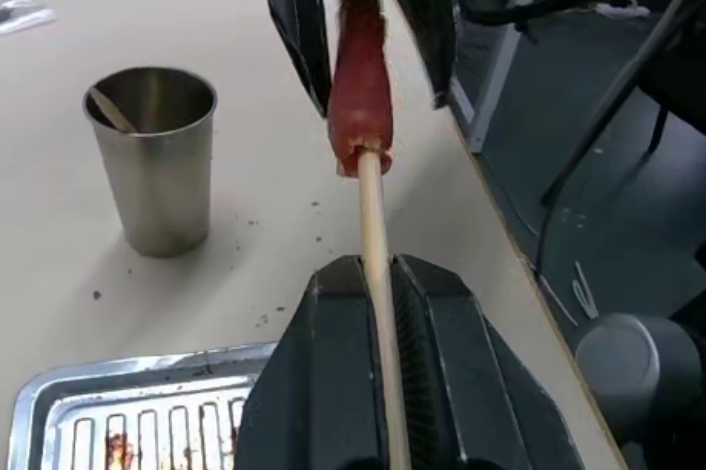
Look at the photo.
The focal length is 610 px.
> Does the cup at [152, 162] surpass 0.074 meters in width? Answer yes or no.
No
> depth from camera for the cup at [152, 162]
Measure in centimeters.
26.9 centimeters
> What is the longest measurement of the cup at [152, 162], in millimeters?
92 millimeters
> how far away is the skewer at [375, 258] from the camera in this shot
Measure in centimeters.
9.6 centimeters
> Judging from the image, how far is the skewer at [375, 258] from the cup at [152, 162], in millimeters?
197 millimeters
